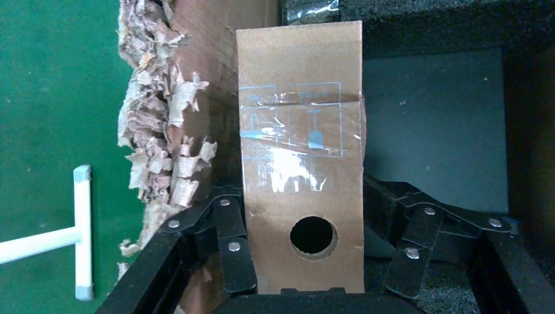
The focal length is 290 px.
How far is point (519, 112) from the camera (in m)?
0.282
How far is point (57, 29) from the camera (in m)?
0.370
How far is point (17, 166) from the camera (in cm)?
39.9
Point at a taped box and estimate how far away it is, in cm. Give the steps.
Pixel: (302, 164)
Edge pixels: (242, 162), (363, 157)
Span in the image = √((363 - 242)² + (162 - 157)²) = 121 px
Real span ≈ 5.3 cm
Depth = focal length · real span / span in the image = 290 · 5.3 / 121 = 12.7 cm
